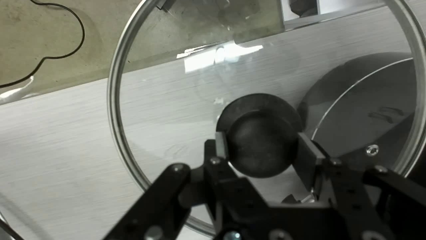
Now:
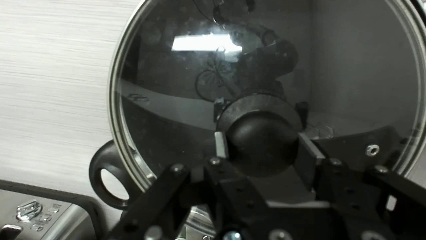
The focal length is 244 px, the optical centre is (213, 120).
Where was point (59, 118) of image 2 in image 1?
hidden
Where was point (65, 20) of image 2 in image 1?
hidden
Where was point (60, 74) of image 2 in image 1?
hidden
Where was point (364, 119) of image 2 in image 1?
out of view
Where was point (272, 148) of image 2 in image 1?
moved
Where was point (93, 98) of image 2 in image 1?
hidden
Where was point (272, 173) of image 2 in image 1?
moved
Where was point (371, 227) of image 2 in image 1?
on the gripper
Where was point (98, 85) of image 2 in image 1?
hidden
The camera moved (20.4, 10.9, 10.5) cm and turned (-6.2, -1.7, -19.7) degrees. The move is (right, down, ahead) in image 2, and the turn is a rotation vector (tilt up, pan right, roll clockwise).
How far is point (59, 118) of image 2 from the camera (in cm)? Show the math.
Same point in image 1: hidden, so can't triangulate
Estimated depth ≈ 37.1 cm
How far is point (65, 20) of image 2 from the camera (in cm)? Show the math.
Same point in image 1: hidden, so can't triangulate
Estimated depth ≈ 30.6 cm
